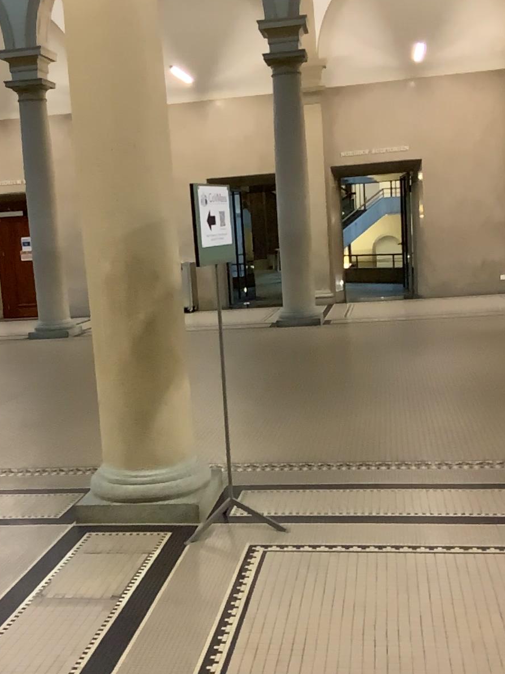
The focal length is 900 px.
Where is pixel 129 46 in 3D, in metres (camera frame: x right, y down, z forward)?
(-0.65, -1.52, 4.72)

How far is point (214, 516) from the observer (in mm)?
4878

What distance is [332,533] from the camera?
4.55 metres

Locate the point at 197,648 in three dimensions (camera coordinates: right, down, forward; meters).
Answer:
(-0.21, 1.19, 3.40)

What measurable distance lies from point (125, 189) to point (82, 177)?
29cm

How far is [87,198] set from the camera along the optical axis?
4.92 metres

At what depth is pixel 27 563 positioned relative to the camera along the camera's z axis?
171 inches

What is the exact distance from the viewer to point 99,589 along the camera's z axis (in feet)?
13.1

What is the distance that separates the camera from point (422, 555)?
421 cm

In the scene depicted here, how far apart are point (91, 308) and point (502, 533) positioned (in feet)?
7.98

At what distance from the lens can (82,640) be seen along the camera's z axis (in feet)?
11.5

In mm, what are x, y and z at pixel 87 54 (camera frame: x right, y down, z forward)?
(-882, -1503, 4784)

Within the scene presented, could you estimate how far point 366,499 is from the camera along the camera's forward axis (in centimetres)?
499

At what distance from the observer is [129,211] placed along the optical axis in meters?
4.83
